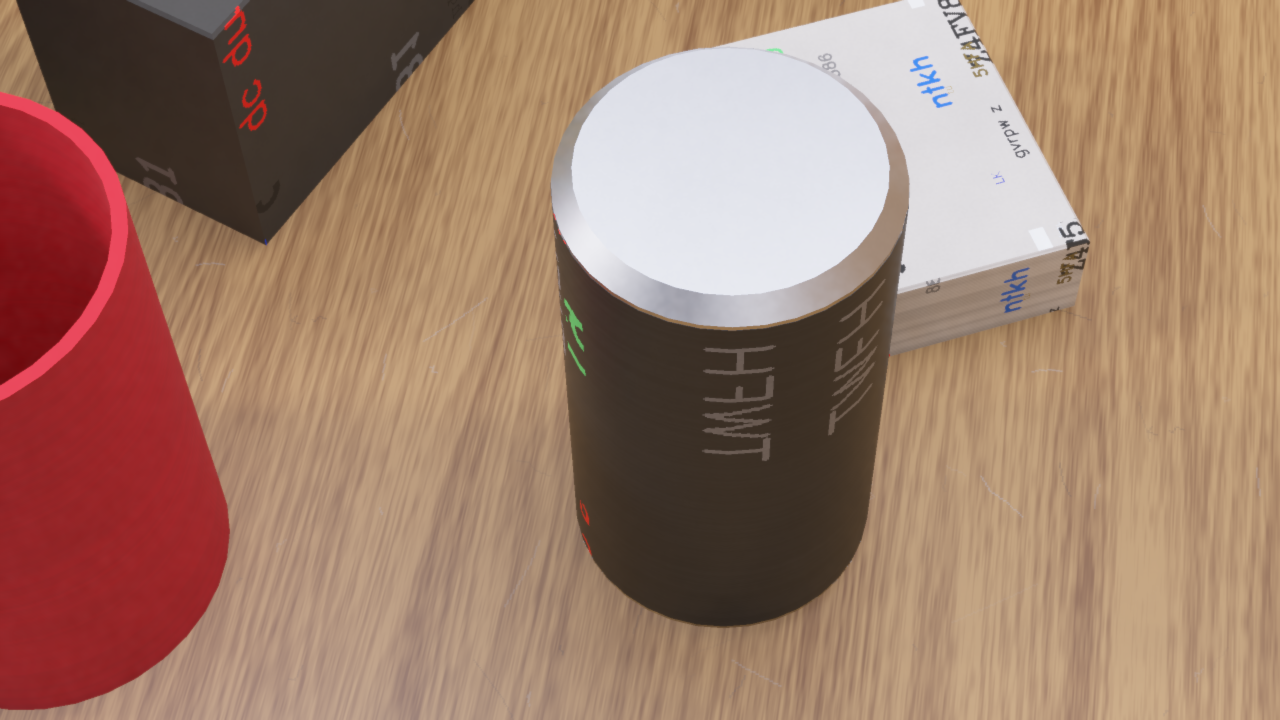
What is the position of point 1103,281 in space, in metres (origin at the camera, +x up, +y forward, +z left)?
(0.019, 0.539, -0.113)

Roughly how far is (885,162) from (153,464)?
158mm

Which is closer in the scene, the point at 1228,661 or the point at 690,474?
the point at 690,474

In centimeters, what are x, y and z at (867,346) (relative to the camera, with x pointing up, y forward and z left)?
(0.3, 41.6, -4.3)

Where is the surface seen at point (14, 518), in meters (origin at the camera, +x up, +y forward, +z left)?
(-0.030, 0.419, 0.118)

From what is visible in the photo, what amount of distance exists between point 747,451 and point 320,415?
0.14m

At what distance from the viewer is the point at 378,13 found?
21.64 inches

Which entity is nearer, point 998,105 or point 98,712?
point 98,712

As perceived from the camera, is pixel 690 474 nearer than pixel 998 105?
Yes

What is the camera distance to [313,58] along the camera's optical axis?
530mm

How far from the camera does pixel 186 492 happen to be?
1.521ft

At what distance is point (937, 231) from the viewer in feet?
1.69

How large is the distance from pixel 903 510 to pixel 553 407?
8.5 centimetres

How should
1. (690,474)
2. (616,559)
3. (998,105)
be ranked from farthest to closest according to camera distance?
1. (998,105)
2. (616,559)
3. (690,474)

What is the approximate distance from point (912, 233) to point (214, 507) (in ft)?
0.56

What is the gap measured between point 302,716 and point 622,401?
11.3 cm

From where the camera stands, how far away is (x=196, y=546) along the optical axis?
47.7 cm

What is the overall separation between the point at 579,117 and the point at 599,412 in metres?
0.06

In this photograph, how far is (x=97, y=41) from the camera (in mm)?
516

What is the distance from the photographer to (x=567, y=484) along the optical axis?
0.51 meters

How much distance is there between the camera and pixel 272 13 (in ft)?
1.66

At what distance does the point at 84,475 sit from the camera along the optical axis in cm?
42.2

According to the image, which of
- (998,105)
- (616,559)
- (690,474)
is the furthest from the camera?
(998,105)
